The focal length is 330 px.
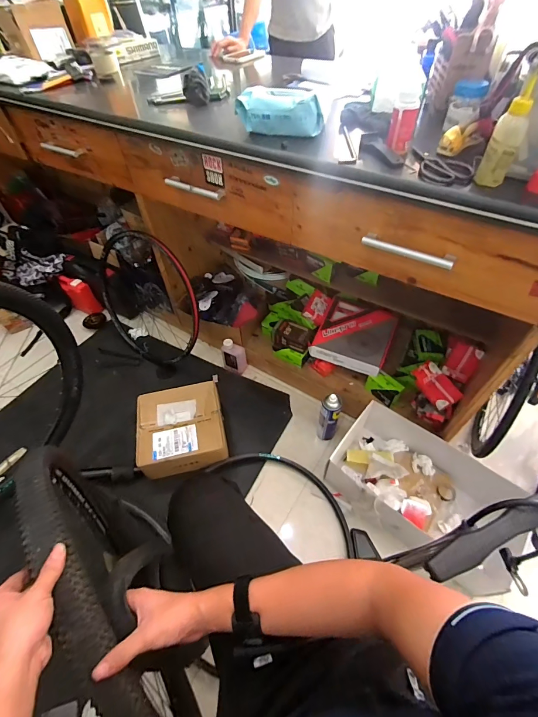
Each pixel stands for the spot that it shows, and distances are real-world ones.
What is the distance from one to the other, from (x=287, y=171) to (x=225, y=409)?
892 mm

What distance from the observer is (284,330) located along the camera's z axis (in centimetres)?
127.7

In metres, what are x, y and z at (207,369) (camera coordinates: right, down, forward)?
(-0.272, 0.048, 1.483)

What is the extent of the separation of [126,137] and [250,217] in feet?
1.537

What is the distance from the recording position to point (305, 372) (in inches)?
52.03

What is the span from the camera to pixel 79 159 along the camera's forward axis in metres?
1.162

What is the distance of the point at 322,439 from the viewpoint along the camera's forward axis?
4.029ft

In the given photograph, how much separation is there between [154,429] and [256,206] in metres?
0.775

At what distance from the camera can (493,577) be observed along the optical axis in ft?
2.631

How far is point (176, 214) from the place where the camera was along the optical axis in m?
1.373

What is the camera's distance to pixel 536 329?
0.671m

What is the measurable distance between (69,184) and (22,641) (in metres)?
2.037

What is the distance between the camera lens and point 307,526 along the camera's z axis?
3.272ft

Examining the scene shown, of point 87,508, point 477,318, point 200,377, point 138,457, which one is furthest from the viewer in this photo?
point 200,377

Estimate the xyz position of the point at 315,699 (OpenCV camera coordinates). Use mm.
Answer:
(57, 415, 407)

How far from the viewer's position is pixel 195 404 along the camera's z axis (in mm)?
1187

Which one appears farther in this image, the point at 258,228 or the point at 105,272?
the point at 105,272

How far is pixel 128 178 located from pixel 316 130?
0.687 m

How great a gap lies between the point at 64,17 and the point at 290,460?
6.030 feet

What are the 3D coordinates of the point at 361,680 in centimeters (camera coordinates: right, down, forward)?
(10.8, 37.8, 39.2)

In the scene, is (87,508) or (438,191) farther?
(87,508)

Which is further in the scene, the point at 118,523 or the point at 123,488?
the point at 123,488

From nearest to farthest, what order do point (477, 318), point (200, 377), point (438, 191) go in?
point (438, 191)
point (477, 318)
point (200, 377)
